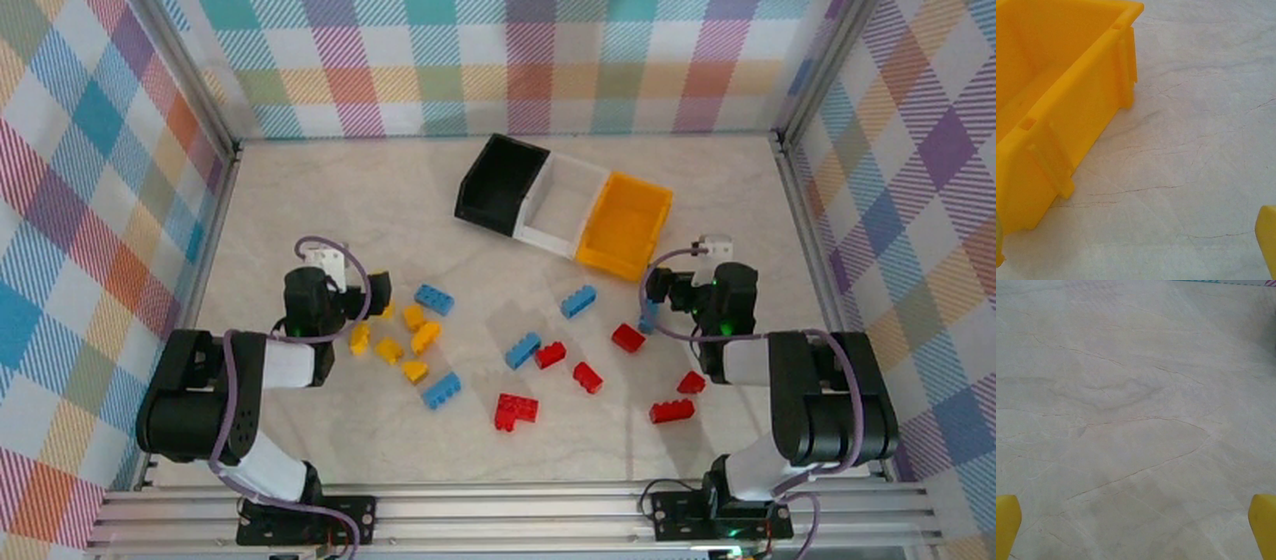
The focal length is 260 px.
In image terms, is the orange-yellow bin near (1016,110) left of the end effector?
Options: No | Yes
Yes

How much farther forward along the gripper's axis is the orange-yellow bin near (1016,110) than the fingertips?
Options: 0.142 m | 0.093 m | 0.216 m
0.142 m

